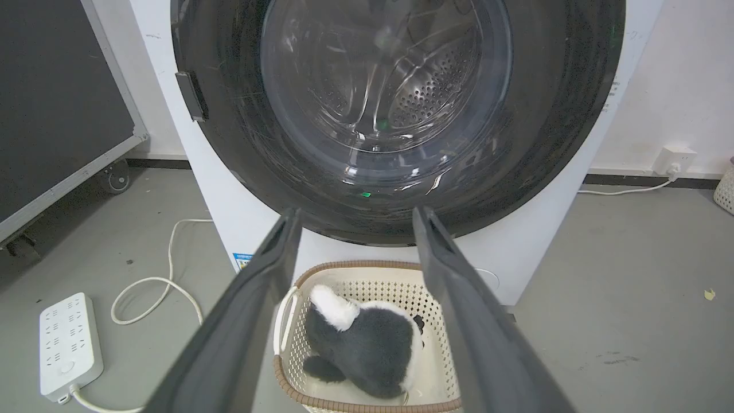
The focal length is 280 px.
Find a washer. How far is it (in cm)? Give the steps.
Location: (381, 106)
Endpoints: (186, 152), (594, 152)
Apparent span = 594 − 186 = 408 px
True span ≈ 59.7 cm
Depth = focal length × true span ÷ apparent span = 280 × 59.7 ÷ 408 = 41.0 cm
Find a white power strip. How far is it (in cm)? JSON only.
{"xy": [72, 366], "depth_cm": 50.6}
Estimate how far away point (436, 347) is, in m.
0.51
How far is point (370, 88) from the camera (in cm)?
39.0
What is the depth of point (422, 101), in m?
0.40
